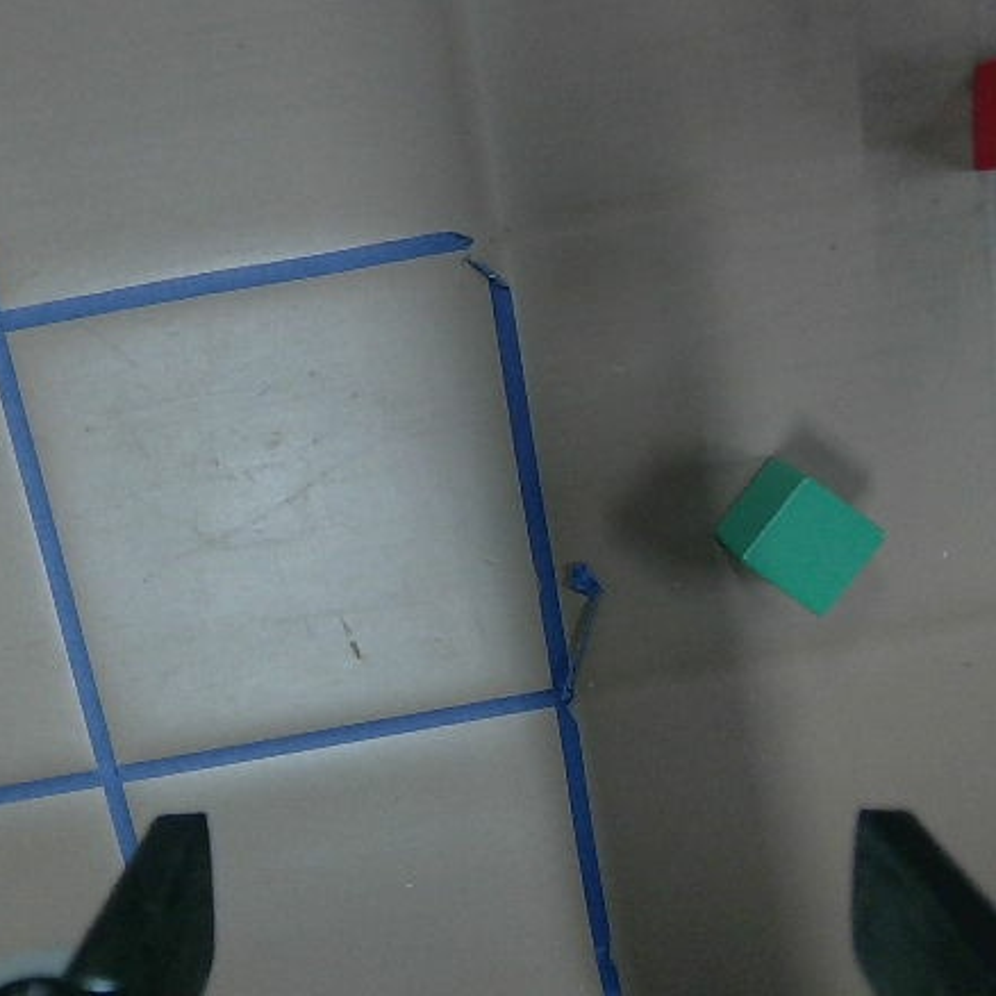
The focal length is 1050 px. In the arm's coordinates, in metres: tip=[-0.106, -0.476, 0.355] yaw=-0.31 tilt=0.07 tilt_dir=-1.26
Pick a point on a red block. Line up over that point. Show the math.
Red block: at (994, 148)
Spot straight below the gripper: (459, 448)
Gap right in the picture ≈ 0.246 m
Gap up in the picture ≈ 0.137 m
Picture right, in the arm's axes = (cos(yaw), sin(yaw)) = (cos(-0.31), sin(-0.31)) = (0.952, -0.305)
Picture up, in the arm's axes = (-sin(yaw), cos(yaw)) = (0.305, 0.952)
Move = gap right × picture right + gap up × picture up = 0.246 × (0.952, -0.305) + 0.137 × (0.305, 0.952) = (0.276, 0.055) m
Goal = tip + move = (-0.106, -0.476) + (0.276, 0.055) = (0.170, -0.421) m
Distance to move = √(0.276² + 0.055²) = 0.281 m
Lined up already (within 0.02 m)? 0.281 ≥ 0.02, so no
